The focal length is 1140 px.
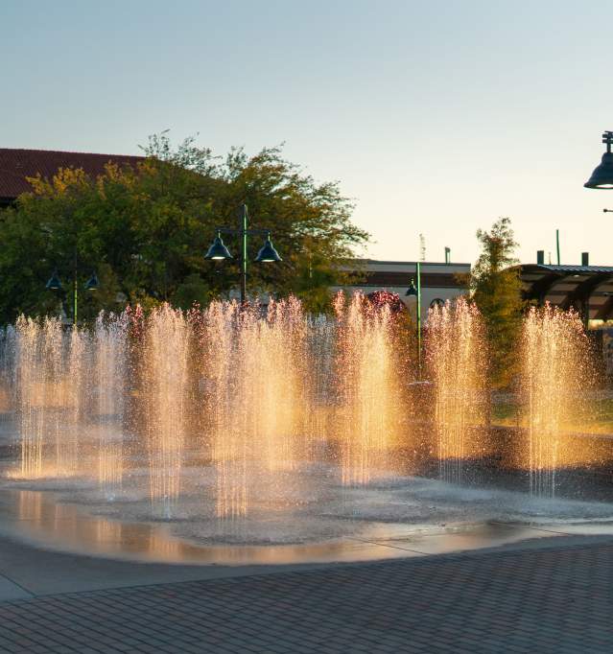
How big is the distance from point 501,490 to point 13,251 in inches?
1506

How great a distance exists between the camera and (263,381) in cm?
3078

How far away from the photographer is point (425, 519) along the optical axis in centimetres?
1058

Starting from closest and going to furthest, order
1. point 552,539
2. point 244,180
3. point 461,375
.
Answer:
point 552,539, point 461,375, point 244,180

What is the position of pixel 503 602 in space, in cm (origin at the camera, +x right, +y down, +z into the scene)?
(123, 172, 710)

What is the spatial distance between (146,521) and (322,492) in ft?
8.99

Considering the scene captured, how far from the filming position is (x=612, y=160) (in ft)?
46.4

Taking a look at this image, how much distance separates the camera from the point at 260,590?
7.46 metres

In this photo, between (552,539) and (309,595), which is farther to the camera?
(552,539)

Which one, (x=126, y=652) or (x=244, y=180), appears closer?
(x=126, y=652)

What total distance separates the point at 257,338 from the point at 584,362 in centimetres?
1807

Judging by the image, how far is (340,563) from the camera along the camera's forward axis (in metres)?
8.38

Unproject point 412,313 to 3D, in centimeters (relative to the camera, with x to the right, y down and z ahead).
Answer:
(668, -87, 7131)

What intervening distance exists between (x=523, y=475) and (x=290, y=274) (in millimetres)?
29810

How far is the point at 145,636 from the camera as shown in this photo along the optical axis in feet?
20.7

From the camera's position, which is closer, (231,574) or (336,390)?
(231,574)

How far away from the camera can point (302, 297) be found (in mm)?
42125

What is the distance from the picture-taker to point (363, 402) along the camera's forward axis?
29.2 meters

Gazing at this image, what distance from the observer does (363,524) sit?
33.6 feet

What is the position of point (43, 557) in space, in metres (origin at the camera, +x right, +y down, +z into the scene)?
(-1.98, 1.74, 8.57)

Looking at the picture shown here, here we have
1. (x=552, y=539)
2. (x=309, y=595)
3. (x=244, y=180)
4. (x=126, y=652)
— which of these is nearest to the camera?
(x=126, y=652)

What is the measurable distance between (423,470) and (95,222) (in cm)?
3352

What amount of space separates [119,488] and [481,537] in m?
4.84
